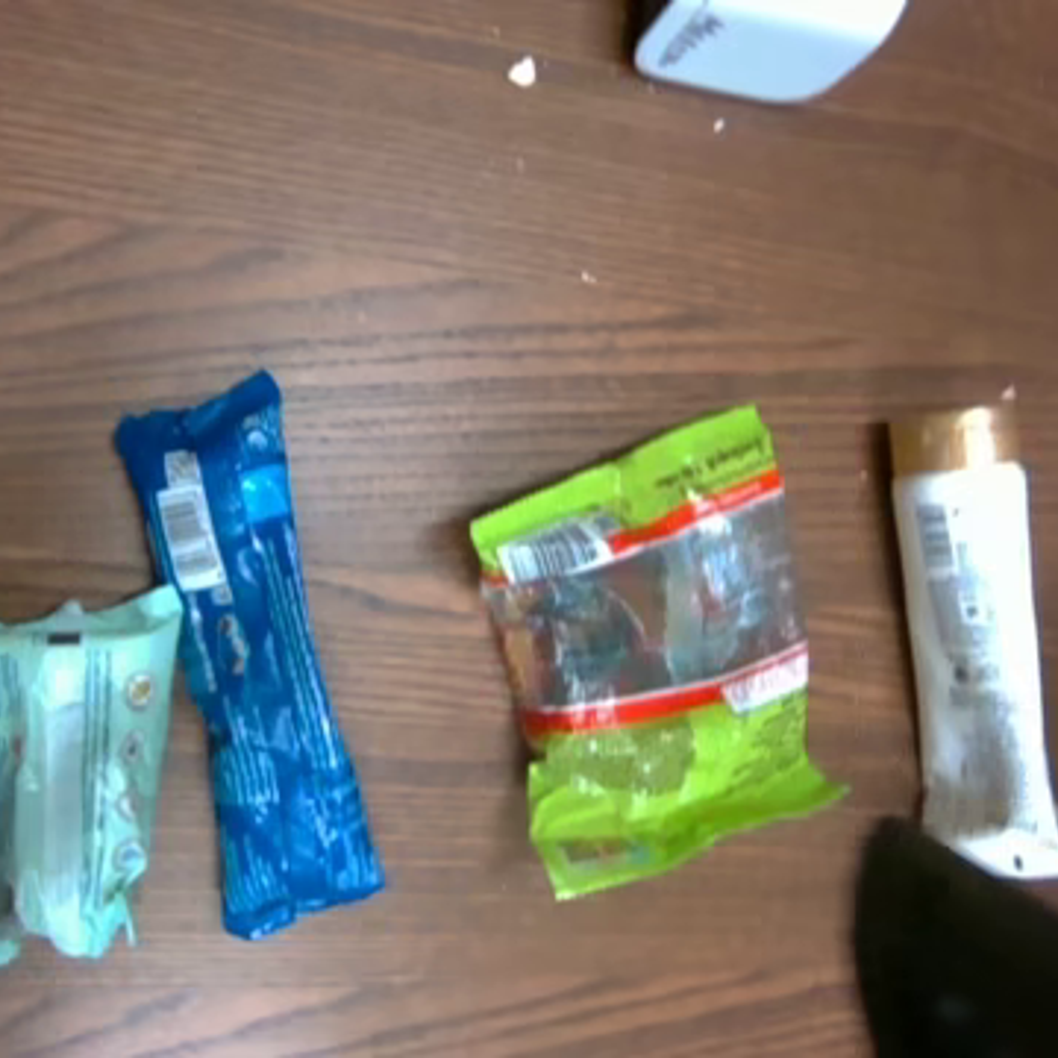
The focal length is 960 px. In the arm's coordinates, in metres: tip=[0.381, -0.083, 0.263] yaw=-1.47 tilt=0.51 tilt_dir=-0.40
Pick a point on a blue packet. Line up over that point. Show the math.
Blue packet: pixel (204, 454)
Going straight down, the gripper lands at: (203, 621)
Error right in the picture ~ 0.001 m
Error up in the picture ~ 0.058 m
Picture right, in the arm's axes = (cos(yaw), sin(yaw)) = (cos(-1.47), sin(-1.47)) = (0.101, -0.995)
Picture up, in the arm's axes = (-sin(yaw), cos(yaw)) = (0.995, 0.101)
Move = error right * picture right + error up * picture up = 0.001 * (0.101, -0.995) + 0.058 * (0.995, 0.101) = (0.058, 0.005) m
New position = tip + move = (0.381, -0.083) + (0.058, 0.005) = (0.439, -0.078) m
Length of the move = sqrt(0.058**2 + 0.005**2) = 0.058 m
Lined up before moving (within 0.02 m)? 0.058 >= 0.02, so no
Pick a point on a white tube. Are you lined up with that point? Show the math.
White tube: pixel (994, 818)
Going straight down, the gripper lands at: (203, 621)
Error right in the picture ~ 0.325 m
Error up in the picture ~ -0.087 m
Picture right, in the arm's axes = (cos(yaw), sin(yaw)) = (cos(-1.47), sin(-1.47)) = (0.101, -0.995)
Picture up, in the arm's axes = (-sin(yaw), cos(yaw)) = (0.995, 0.101)
Move = error right * picture right + error up * picture up = 0.325 * (0.101, -0.995) + (-0.087) * (0.995, 0.101) = (-0.054, -0.332) m
New position = tip + move = (0.381, -0.083) + (-0.054, -0.332) = (0.327, -0.415) m
Length of the move = sqrt((-0.054)**2 + (-0.332)**2) = 0.336 m
Lined up (within 0.02 m)? 0.336 >= 0.02, so no
